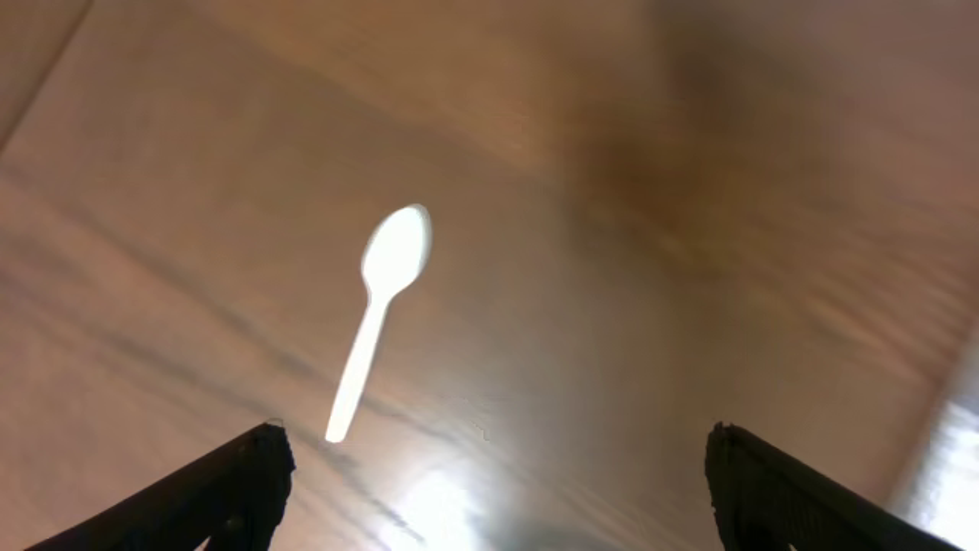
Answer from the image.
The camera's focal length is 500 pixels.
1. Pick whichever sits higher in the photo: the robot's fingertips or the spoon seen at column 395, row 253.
The spoon seen at column 395, row 253 is higher in the photo.
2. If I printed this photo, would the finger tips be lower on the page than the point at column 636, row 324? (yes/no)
Yes.
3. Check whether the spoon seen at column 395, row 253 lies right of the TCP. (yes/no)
No
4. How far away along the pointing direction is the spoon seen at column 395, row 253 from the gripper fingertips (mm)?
I'd say 253 millimetres.
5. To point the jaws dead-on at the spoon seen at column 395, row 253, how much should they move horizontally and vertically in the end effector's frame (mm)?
Move the gripper 70 millimetres to the left and 69 millimetres down.
